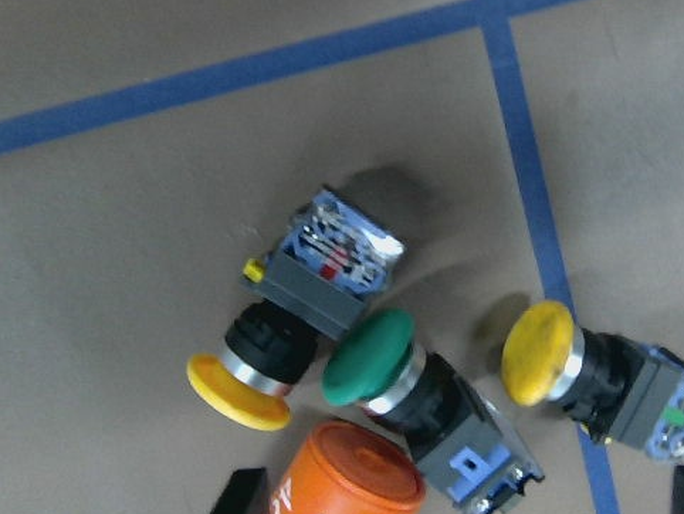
Operator: Sweeping a ruler's edge top-to-bottom across the picture, which object does it meet first, the orange cylinder at 349,496 or the yellow-capped button at 541,337?
[A] the orange cylinder
[B] the yellow-capped button
Robot: B
Operator: After a horizontal flip of the picture, would the orange cylinder at 349,496 sit further to the right or left than the yellow-capped button at 541,337?
[A] right
[B] left
Robot: A
Operator: Scanning this image left to right, as in English, would you reach the yellow-capped button at 541,337 before or after the centre?
[A] after
[B] before
Robot: A
Operator: Would the orange cylinder at 349,496 have a bigger row number than the yellow-capped button at 541,337 in an image array where row 0 is the top?
[A] no
[B] yes
Robot: B
